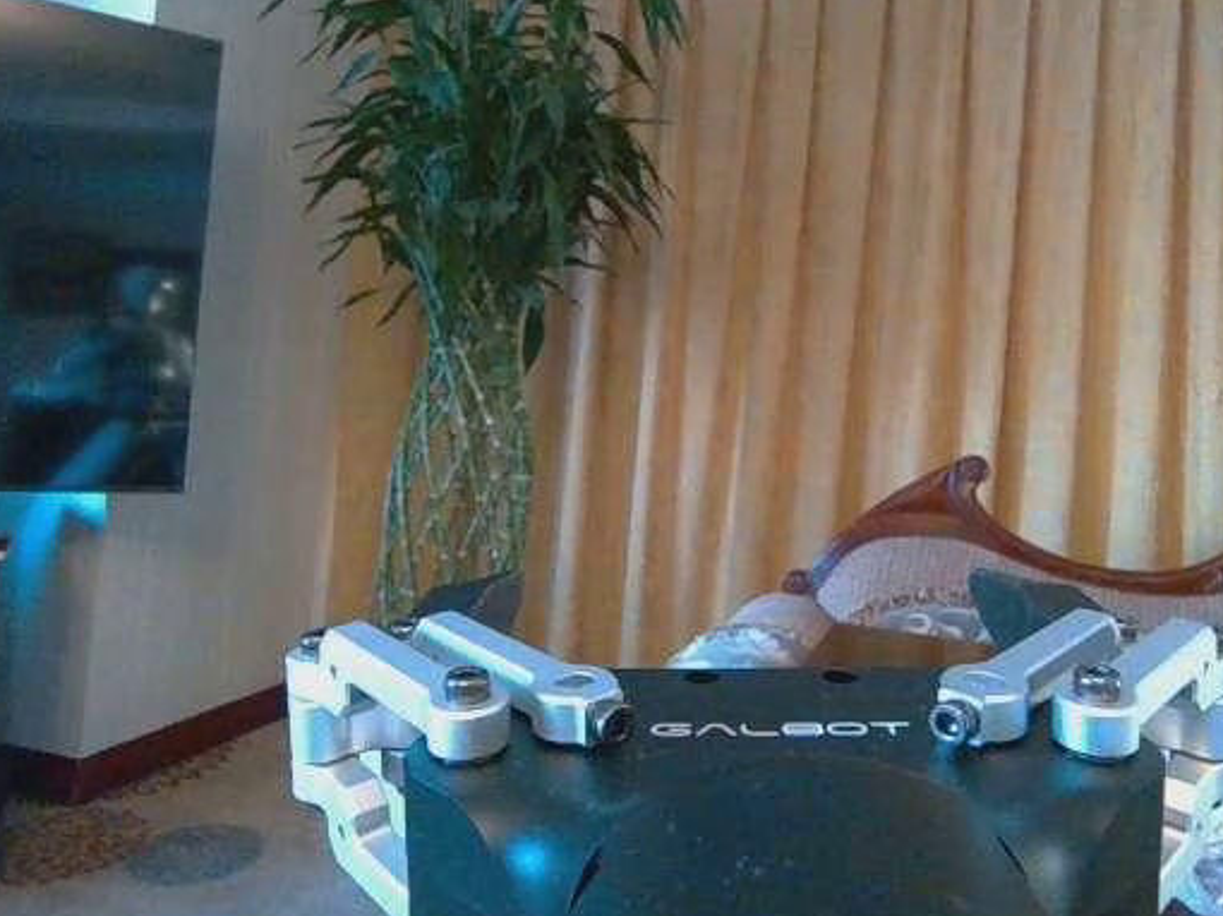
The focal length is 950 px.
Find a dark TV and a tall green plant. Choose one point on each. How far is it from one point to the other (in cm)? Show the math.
Dark TV: pixel (70, 116), depth: about 180.9 cm
Tall green plant: pixel (483, 152), depth: about 185.5 cm
Offset across the image: about 79.5 cm
Depth offset = 185.5 - 180.9 = 4.6 cm
Straight-line distance = sqrt(offset across the image^2 + depth offset^2) = sqrt(79.5^2 + 4.6^2) = 79.6 cm
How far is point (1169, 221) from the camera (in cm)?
222.2
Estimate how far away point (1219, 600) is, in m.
1.648
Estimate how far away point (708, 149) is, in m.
2.535
